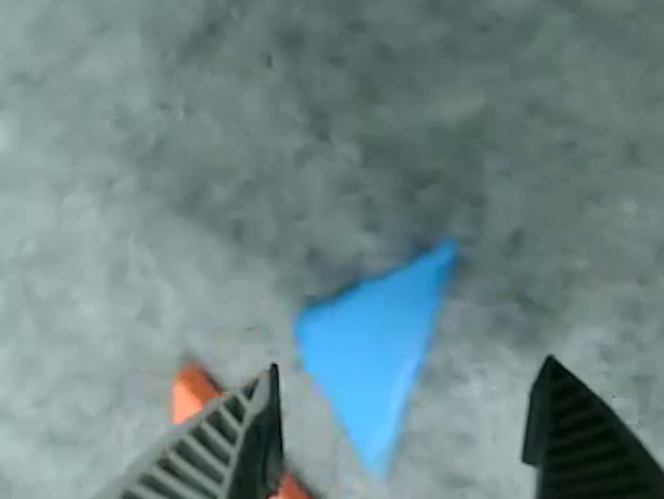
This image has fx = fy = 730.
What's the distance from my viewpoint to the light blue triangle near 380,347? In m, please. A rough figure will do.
0.15 meters

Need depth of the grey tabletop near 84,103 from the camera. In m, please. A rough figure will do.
0.17 meters

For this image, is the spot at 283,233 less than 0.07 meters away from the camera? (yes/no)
no

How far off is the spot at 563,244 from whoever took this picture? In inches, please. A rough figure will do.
6 inches

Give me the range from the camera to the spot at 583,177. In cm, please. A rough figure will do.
14 centimeters

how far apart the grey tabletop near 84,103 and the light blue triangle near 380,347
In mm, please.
85 millimeters

